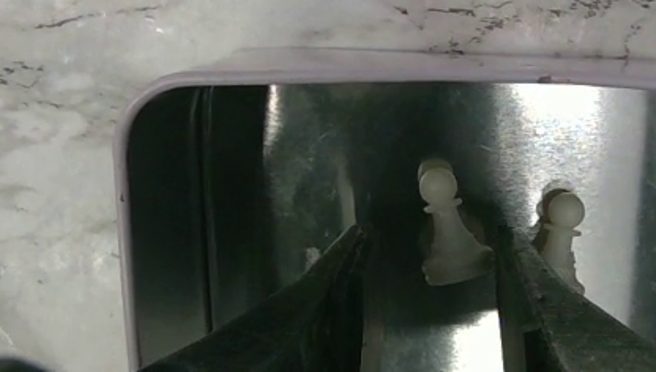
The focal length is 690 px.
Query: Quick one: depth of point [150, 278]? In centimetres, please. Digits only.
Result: 12.3
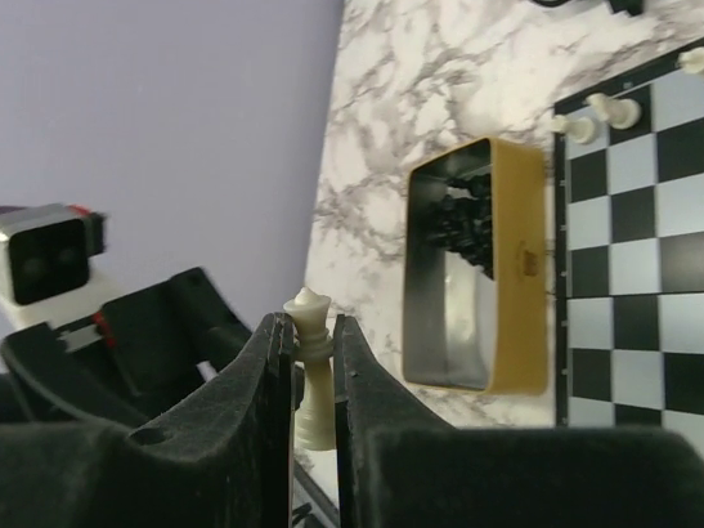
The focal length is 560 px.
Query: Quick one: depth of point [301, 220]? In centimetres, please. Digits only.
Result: 86.7
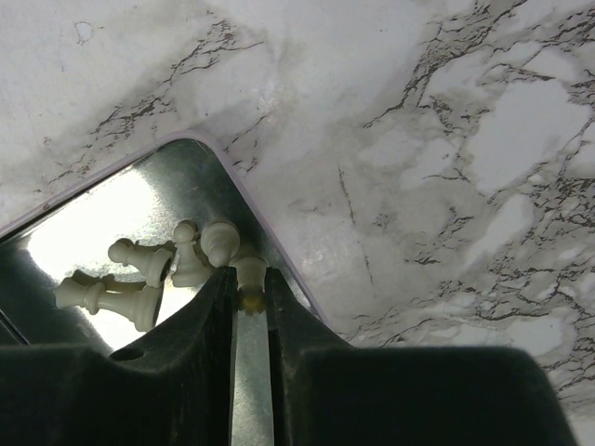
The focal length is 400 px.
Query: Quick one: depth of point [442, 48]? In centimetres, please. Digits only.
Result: 16.8
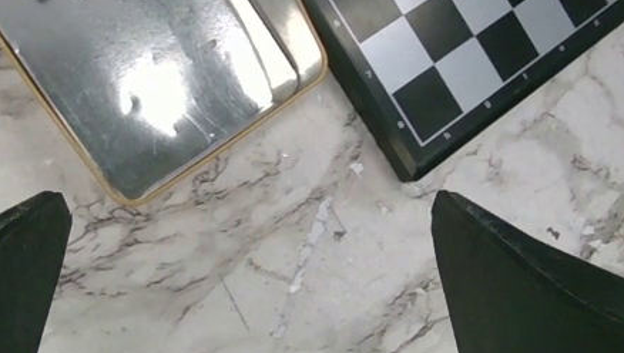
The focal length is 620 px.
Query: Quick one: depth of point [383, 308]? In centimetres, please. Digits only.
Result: 34.4
